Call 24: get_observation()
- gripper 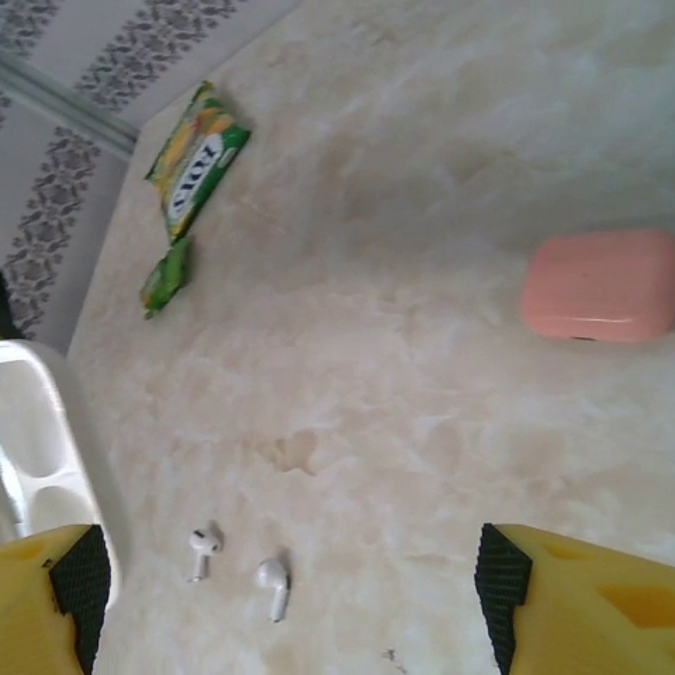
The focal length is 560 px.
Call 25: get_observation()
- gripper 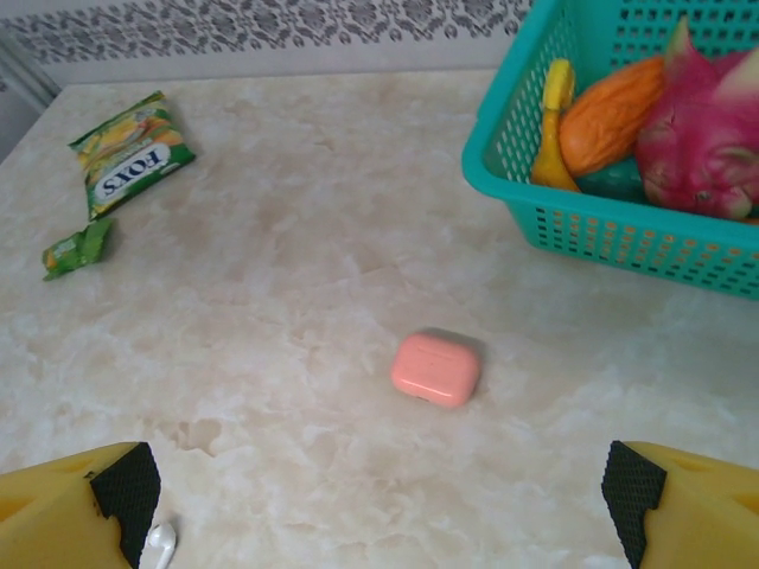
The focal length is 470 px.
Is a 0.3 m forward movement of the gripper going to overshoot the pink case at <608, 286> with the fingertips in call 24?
yes
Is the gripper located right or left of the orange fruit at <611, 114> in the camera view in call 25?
left
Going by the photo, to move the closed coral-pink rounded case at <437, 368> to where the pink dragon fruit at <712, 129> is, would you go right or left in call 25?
right
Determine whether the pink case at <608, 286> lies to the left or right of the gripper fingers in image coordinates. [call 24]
right
